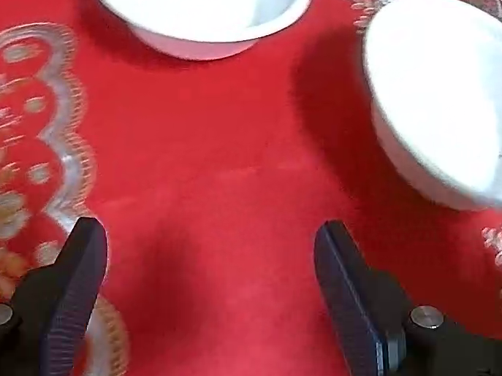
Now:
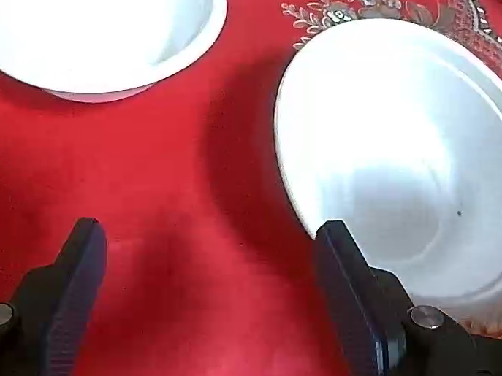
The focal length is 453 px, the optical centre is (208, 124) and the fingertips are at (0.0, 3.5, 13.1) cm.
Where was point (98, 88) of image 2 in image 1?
[213, 38]
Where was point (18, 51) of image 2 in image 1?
[145, 9]
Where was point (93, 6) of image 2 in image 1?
out of view
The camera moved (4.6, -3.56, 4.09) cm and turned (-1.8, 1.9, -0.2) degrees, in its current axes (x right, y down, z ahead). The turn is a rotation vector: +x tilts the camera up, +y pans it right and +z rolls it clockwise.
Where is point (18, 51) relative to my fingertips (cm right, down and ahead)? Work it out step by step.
In image 1: (145, 9)
Lens distortion: too large to triangulate
Depth by eye ≈ 21.8 cm
Right of the camera ≈ -9.9 cm
Down from the camera ≈ -3.8 cm
Offset = (right, down, depth) − fingertips = (-9.9, -3.8, 21.8) − (0.0, 3.5, 13.1) = (-9.9, -7.3, 8.7) cm
Between the fingers? no
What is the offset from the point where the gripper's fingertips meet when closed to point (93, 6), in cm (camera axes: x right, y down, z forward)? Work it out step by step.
In image 1: out of view, so can't triangulate
Depth by eye ≈ 25.9 cm
Right of the camera ≈ -6.9 cm
Down from the camera ≈ -7.0 cm
Offset = (right, down, depth) − fingertips = (-6.9, -7.0, 25.9) − (0.0, 3.5, 13.1) = (-6.9, -10.5, 12.8) cm
Between the fingers? no
